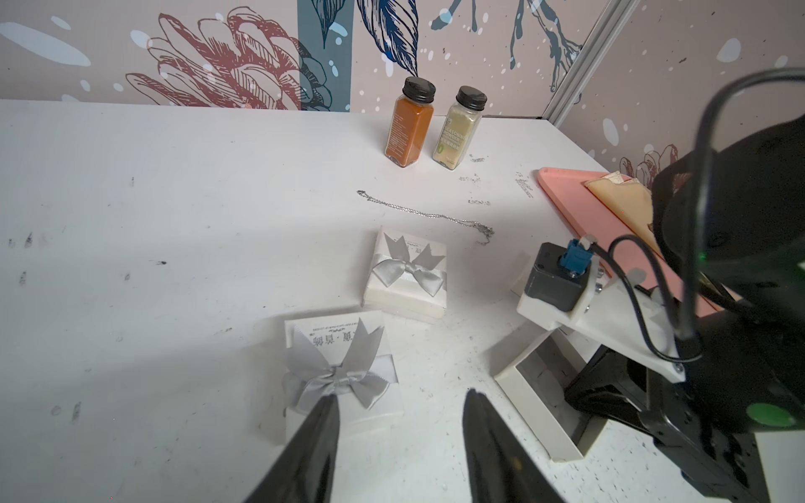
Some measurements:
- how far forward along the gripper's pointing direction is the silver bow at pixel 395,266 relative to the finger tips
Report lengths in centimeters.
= 15.8
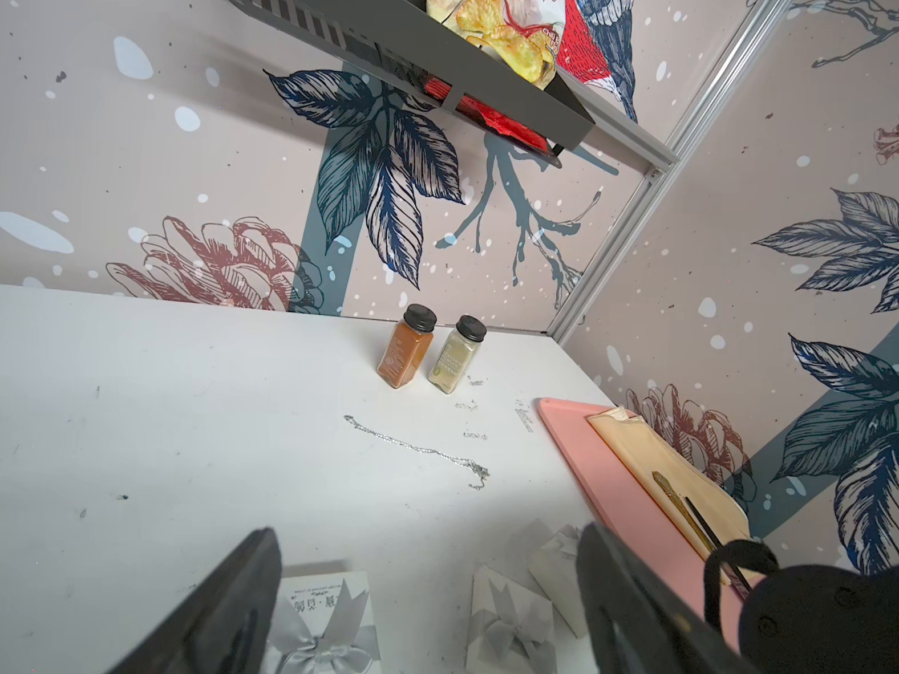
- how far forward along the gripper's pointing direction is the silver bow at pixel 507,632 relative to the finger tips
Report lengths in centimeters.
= 11.3
